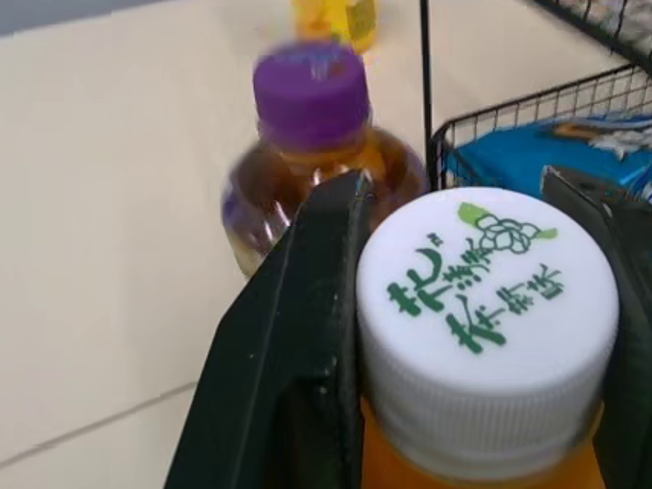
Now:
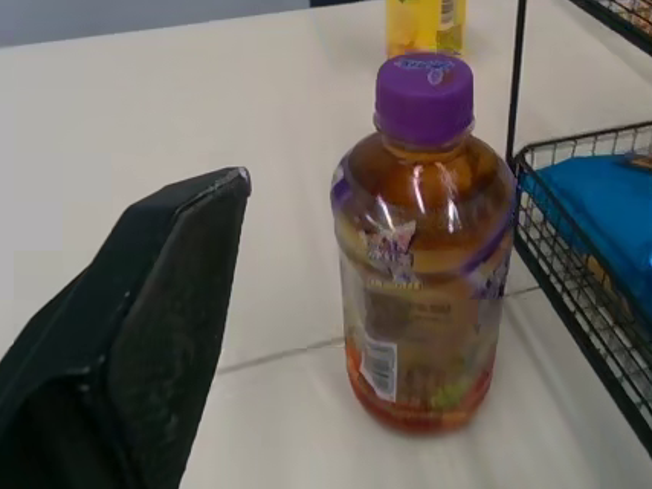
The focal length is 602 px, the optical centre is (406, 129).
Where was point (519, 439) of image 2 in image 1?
hidden
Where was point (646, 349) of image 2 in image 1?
hidden
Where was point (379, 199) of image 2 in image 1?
[278, 210]
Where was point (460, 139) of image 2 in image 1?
[359, 134]
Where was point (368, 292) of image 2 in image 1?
hidden
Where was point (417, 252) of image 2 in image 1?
hidden
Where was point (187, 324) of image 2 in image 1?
on the gripper
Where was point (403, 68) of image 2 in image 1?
[284, 63]
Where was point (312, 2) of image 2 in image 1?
out of view
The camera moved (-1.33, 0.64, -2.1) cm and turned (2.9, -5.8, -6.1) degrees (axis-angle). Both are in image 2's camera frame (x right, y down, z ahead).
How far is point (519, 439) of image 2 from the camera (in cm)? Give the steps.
In image 1: hidden, so can't triangulate
Depth by eye ≈ 24.1 cm
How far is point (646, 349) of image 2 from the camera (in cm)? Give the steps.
In image 1: hidden, so can't triangulate
Depth by eye ≈ 24.2 cm
